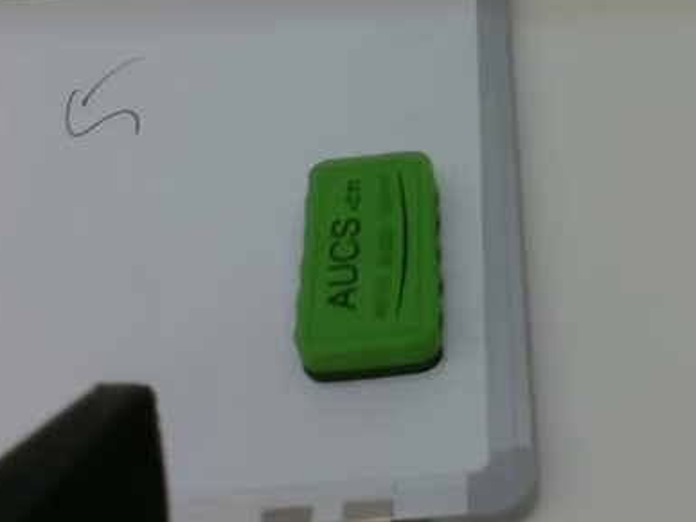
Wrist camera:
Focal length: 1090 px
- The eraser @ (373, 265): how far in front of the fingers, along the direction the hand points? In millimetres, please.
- 303 millimetres.
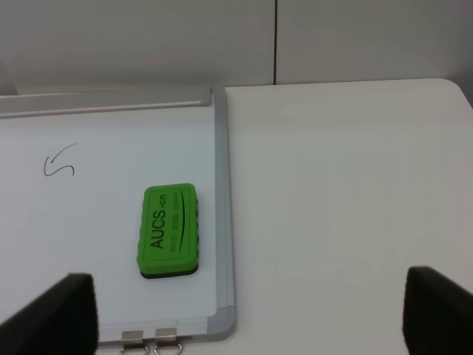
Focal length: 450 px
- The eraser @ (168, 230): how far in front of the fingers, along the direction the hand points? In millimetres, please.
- 301 millimetres.
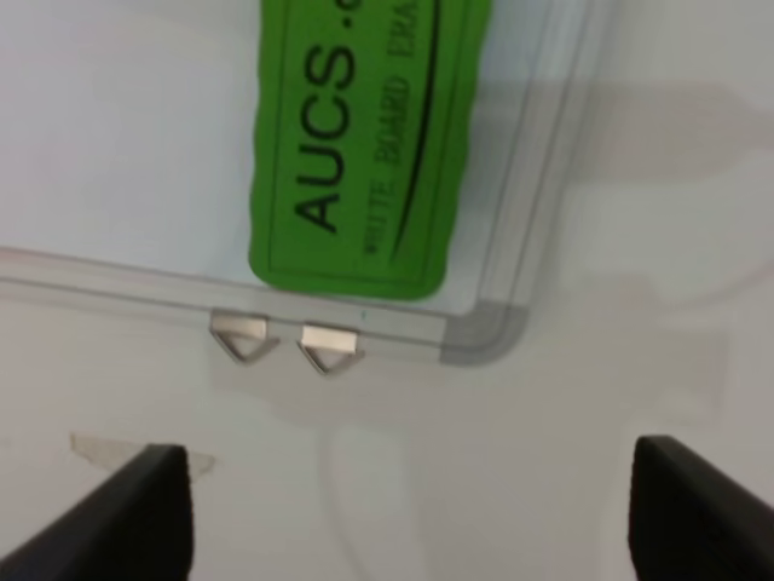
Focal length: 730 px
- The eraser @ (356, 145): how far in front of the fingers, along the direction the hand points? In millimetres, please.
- 101 millimetres.
